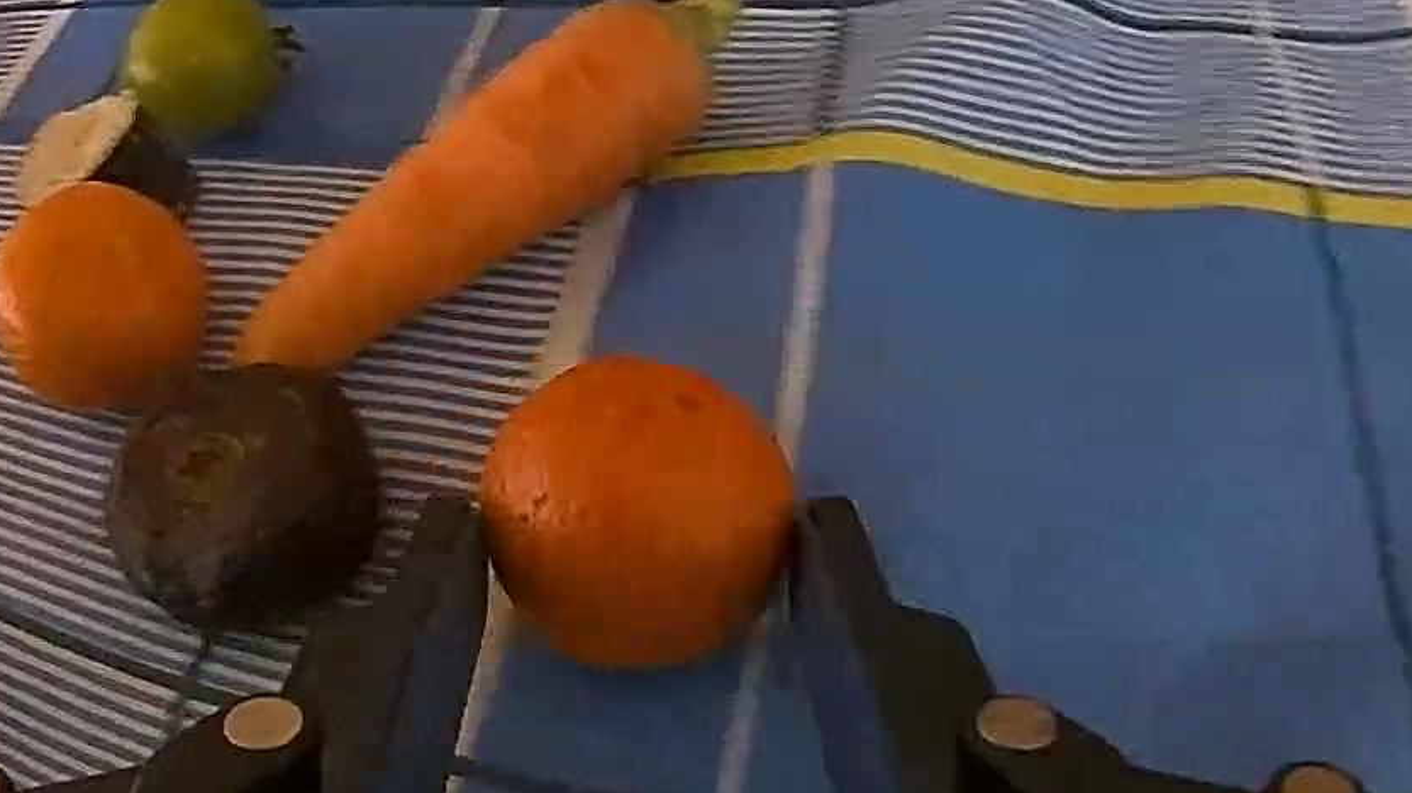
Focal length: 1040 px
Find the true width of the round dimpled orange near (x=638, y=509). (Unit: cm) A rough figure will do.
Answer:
roughly 4 centimetres
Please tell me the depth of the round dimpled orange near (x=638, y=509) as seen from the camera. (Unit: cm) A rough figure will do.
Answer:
It's about 11 centimetres away.
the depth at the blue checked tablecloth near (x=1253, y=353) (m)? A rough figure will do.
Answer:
I'd say 0.14 metres.
